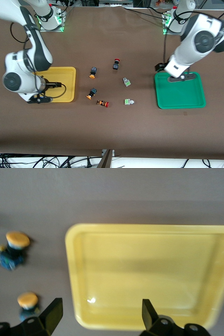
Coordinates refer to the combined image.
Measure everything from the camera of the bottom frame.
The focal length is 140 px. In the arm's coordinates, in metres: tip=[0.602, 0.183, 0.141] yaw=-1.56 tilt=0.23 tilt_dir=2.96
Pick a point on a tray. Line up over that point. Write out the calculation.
Tray: pixel (147, 273)
Going straight down, the gripper lands at: (110, 257)
Offset right in the picture ≈ 0.084 m
Offset up in the picture ≈ -0.039 m
Picture right, in the arm's axes = (cos(yaw), sin(yaw)) = (cos(-1.56), sin(-1.56)) = (0.011, -1.000)
Picture up, in the arm's axes = (-sin(yaw), cos(yaw)) = (1.000, 0.011)
Move = offset right × picture right + offset up × picture up = 0.084 × (0.011, -1.000) + (-0.039) × (1.000, 0.011) = (-0.038, -0.084) m
Target = tip + move = (0.602, 0.183) + (-0.038, -0.084) = (0.564, 0.099) m
Length of the move = √((-0.038)² + (-0.084)²) = 0.092 m
Already lined up (within 0.02 m)? 0.092 ≥ 0.02, so no
